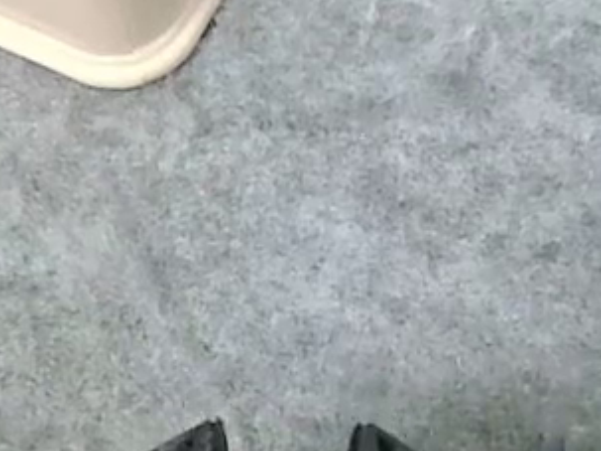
[request] I'd like to know which is nearer the camera: the surface at 159,310 or the surface at 494,26.
[reply] the surface at 159,310
[request] So is the surface at 588,189 further from the camera than 10 in, would you say?
[reply] no
[request] Please determine how far apart the surface at 401,410 and the surface at 494,26 are. Report lengths in inches.
[reply] around 3.5 in
[request] How much is the distance from the surface at 588,189 to the surface at 159,310, in inches?
[reply] around 3.6 in
[request] Is it more than 3 in from the camera to the surface at 506,213?
[reply] yes
